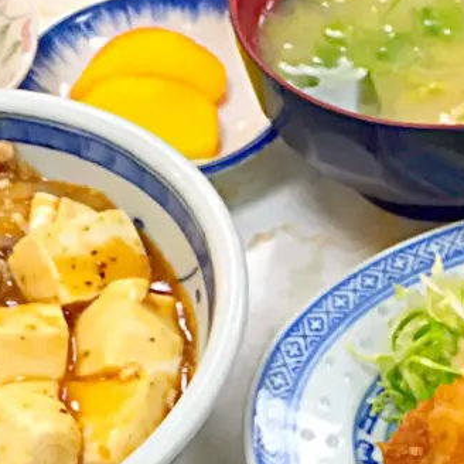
Input: What's the distance to the red lacquer soup bowl at (416, 145) from the camera position? Give it in cm. Round it.
Output: 52 cm
Input: depth from camera for the blue and white ceramic bowl at (177, 19)
Give it in cm. Round it.
Output: 62 cm
